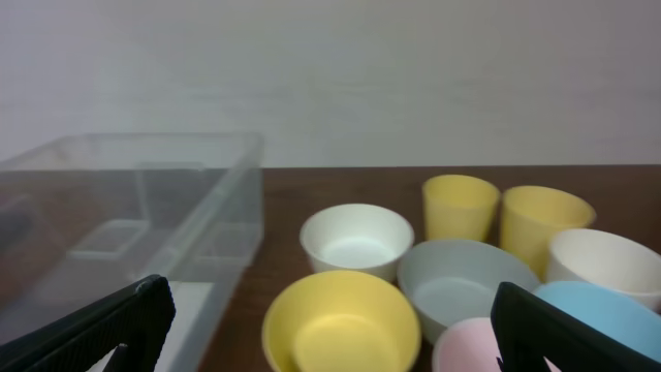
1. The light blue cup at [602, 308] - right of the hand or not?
Yes.
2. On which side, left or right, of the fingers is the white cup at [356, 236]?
Right.
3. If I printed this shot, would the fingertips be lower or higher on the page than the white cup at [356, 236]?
Lower.
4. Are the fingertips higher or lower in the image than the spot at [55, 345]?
Higher.
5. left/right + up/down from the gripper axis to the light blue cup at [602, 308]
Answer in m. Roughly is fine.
Right 0.19 metres and down 0.10 metres.
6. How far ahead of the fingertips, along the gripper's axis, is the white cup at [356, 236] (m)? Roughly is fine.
0.28 metres.
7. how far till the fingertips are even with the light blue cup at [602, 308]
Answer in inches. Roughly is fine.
4 inches.
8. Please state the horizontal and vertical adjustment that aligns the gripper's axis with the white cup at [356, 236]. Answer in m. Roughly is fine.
Right 0.03 metres and down 0.16 metres.
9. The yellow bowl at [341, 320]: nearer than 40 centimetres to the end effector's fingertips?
Yes.
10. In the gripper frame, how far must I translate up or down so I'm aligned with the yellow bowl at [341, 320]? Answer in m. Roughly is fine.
Down 0.17 metres.
